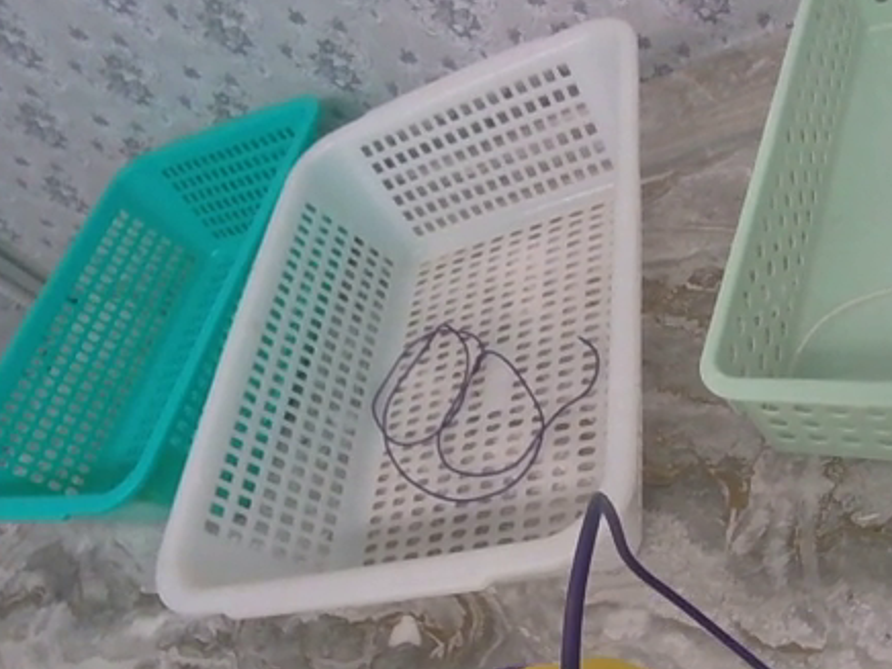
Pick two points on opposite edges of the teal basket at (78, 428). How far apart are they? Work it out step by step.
Physical size ≈ 35.8 cm
Edges: (31, 520), (284, 102)
Size in pixels = √((284 - 31)² + (520 - 102)²) = 489 px
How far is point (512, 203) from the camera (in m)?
0.572
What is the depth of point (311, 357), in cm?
51.7
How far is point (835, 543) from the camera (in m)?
0.361
